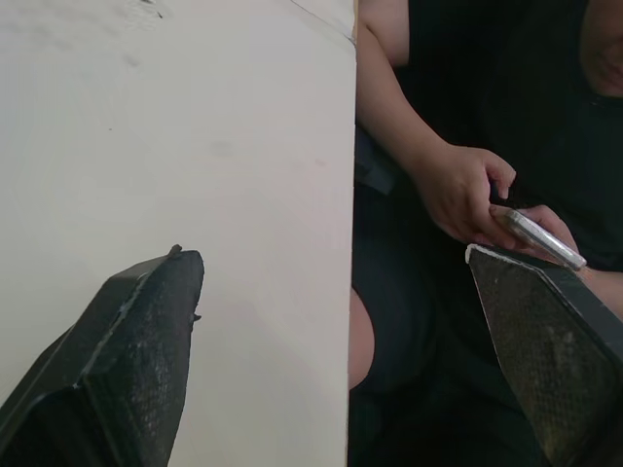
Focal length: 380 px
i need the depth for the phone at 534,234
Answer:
35.1 cm.
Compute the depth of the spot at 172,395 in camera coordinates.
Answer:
7.5 cm.
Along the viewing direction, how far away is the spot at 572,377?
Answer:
6.2 cm.
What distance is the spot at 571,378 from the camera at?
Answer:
6.2 cm.
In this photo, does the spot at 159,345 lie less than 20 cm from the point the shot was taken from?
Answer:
Yes.
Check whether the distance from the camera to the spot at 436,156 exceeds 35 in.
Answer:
No.
